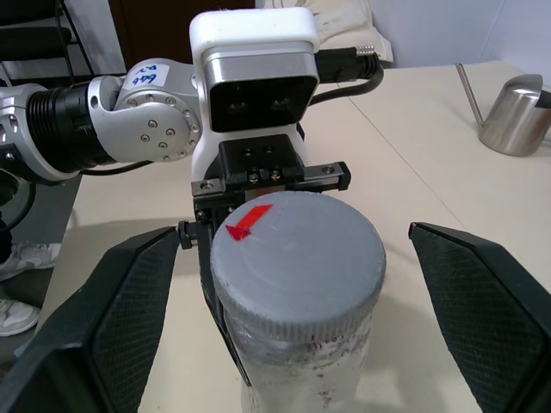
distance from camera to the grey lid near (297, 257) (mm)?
88 mm
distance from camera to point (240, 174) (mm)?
148 mm
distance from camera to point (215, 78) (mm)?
117 mm
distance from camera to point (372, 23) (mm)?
1101 mm
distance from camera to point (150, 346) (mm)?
78 mm
